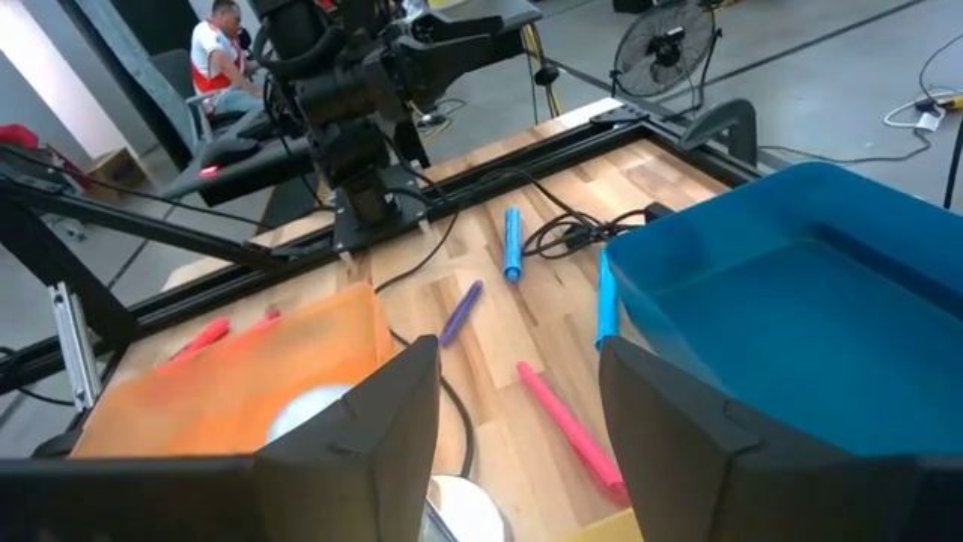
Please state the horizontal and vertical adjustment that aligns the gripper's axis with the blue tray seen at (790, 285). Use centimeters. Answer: Right: 23.0 cm; down: 8.2 cm.
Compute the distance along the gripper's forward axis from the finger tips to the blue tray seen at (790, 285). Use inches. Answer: ~9.8 in.
